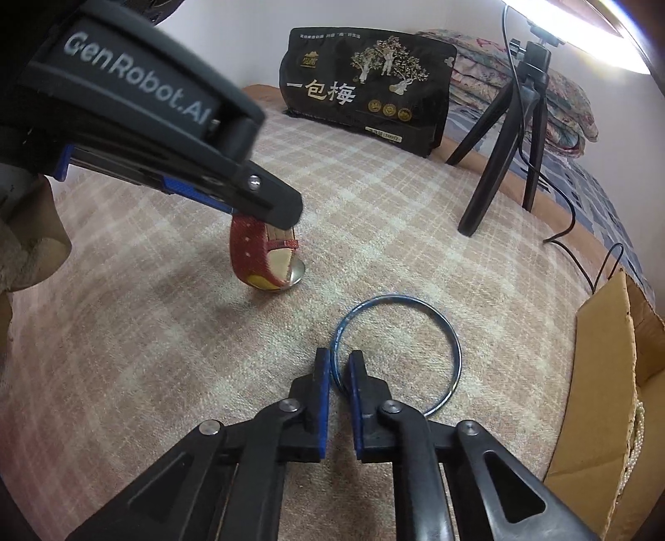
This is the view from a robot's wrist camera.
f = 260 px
How far away does point (x=131, y=276) sit from the point where this was shot? -> 13.7 cm
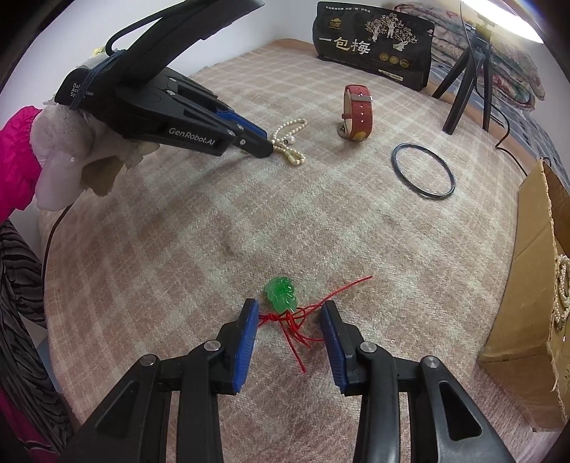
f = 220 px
How far away does point (x=263, y=63) sit from the point where this was shot? -> 32.3 cm
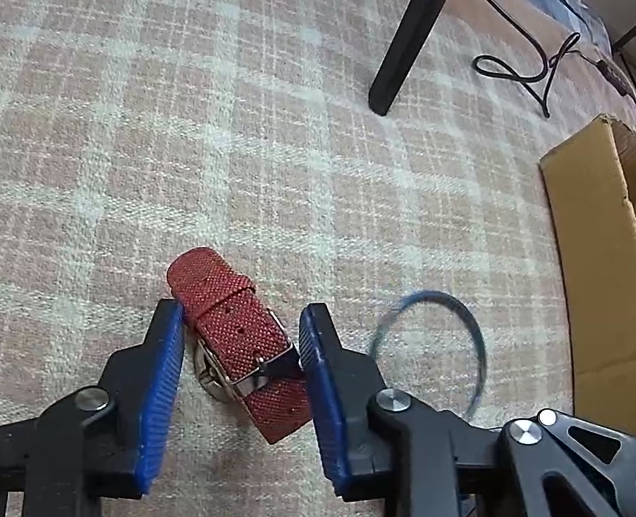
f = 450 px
How far away does point (x=44, y=324) sit from the point where this was shot? -> 13.1 cm
